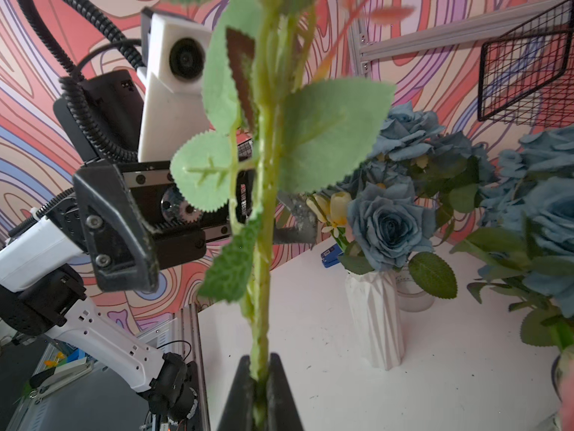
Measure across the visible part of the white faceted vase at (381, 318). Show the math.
Actual size ≈ 7.7 cm
Edges: (354, 323), (400, 316)
Size in pixels = sqrt((400 - 354)^2 + (323 - 316)^2) = 47 px
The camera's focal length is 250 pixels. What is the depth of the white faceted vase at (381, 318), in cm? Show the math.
Distance from the camera = focal length * actual size / size in pixels = 250 * 7.7 / 47 = 41.0 cm
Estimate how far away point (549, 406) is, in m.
0.377
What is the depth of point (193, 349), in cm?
68.2
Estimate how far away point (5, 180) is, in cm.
55.5
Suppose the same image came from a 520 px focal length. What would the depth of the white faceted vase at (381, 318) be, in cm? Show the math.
Distance from the camera = focal length * actual size / size in pixels = 520 * 7.7 / 47 = 85.2 cm
